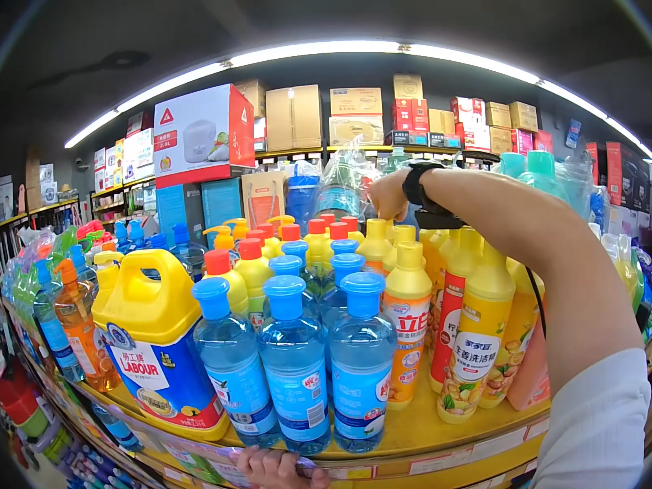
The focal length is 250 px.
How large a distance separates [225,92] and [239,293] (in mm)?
589

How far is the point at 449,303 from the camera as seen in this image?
281 millimetres

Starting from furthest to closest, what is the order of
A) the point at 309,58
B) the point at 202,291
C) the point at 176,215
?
the point at 309,58 > the point at 176,215 > the point at 202,291

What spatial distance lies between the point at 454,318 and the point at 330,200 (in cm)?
39.9

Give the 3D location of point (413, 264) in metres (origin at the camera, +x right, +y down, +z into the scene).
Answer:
(0.090, 0.020, 0.247)

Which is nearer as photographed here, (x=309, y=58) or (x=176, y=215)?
(x=176, y=215)

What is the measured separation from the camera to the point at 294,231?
0.378 metres

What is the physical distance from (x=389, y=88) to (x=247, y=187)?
201.9cm

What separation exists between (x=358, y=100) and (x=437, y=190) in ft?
6.959

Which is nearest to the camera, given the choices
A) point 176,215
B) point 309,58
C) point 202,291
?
point 202,291

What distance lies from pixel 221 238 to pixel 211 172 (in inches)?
11.93

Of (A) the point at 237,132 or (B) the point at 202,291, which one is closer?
(B) the point at 202,291

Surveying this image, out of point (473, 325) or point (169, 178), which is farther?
point (169, 178)

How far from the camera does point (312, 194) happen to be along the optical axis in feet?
2.164

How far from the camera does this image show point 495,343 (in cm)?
20.4

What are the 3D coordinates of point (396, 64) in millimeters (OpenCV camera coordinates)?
(604, -1599, 1717)

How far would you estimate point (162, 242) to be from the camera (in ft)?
1.273

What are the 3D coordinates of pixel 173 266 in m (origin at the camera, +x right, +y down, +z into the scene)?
(-0.153, 0.021, 0.215)

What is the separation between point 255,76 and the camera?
174.1cm

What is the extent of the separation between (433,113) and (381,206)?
240.5 cm

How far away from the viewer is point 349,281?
20.0 centimetres

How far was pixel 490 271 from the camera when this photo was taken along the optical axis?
0.691 ft

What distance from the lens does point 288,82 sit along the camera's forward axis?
72.07 inches
